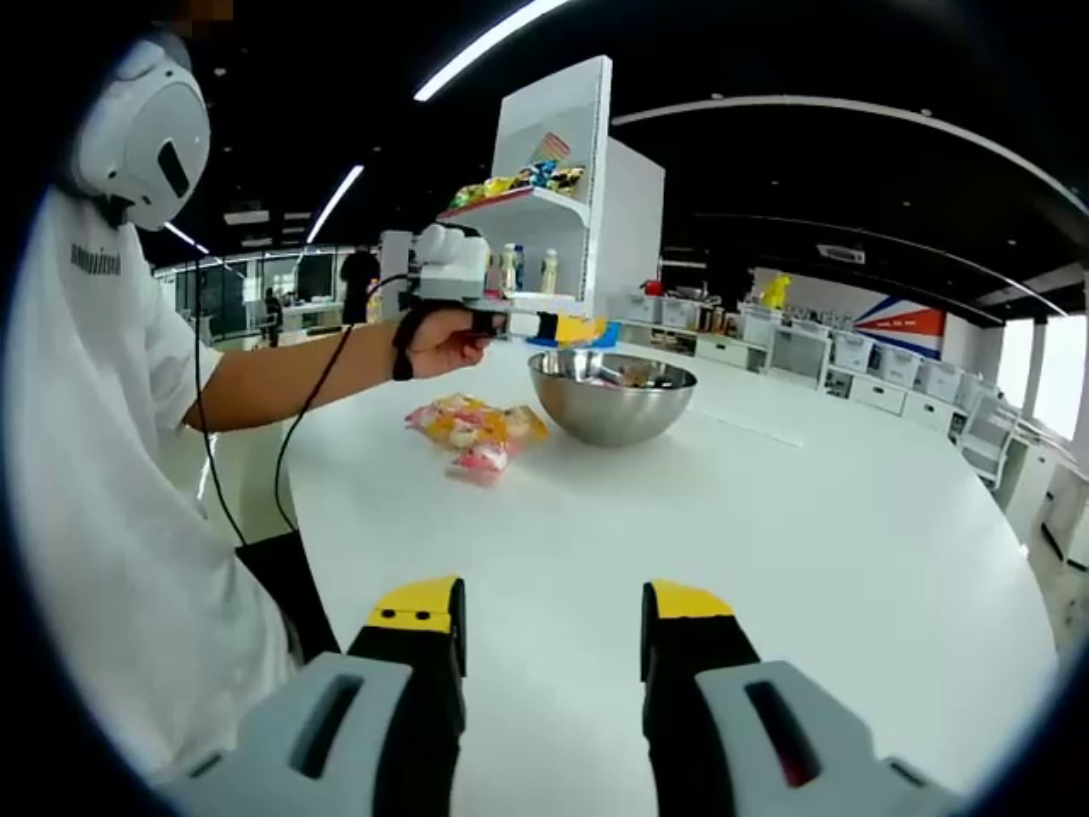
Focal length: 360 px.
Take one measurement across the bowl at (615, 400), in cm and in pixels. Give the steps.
Real size ≈ 15.8 cm
Opposite edges: (534, 388), (682, 410)
Size in the image = √((682 - 534)² + (410 - 388)²) = 150 px
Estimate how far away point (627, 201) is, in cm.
297.4
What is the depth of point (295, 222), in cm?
455.9
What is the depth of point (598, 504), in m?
0.301
